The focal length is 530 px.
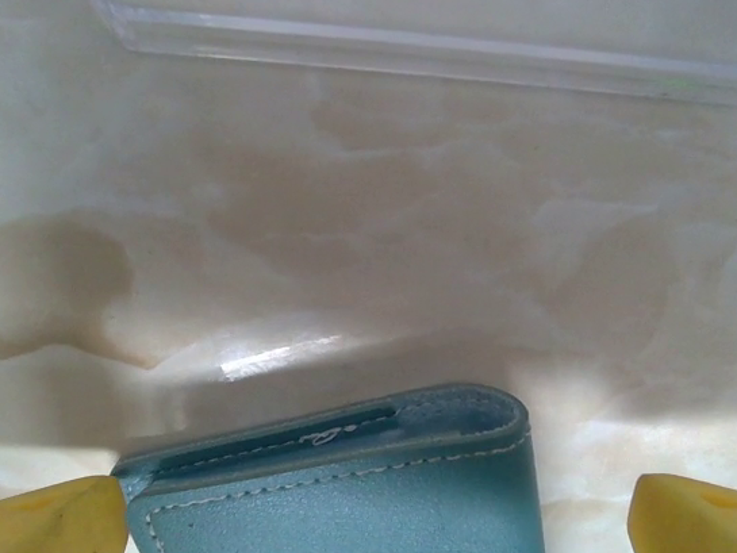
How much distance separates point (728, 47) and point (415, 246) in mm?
58

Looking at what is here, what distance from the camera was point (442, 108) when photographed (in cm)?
8.5

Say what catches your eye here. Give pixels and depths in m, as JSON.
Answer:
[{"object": "card holder", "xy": [349, 532], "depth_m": 0.091}]

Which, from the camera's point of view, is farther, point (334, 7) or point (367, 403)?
point (367, 403)

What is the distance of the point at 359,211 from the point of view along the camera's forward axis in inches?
3.55

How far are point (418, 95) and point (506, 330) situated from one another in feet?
0.146

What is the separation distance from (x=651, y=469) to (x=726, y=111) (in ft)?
0.235

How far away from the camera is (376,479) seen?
0.088 m

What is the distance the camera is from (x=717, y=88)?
0.281 feet

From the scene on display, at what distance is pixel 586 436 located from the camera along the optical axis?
0.348 ft

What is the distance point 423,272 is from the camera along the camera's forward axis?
9.4cm

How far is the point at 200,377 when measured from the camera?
9.9 centimetres

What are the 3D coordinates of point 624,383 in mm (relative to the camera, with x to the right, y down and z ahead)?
(50, 21, 102)

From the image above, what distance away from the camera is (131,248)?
91 mm

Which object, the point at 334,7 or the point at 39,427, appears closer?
the point at 334,7

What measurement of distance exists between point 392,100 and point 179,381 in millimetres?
63

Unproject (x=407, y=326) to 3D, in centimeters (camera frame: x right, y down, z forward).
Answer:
(0.7, 0.9, 9.7)
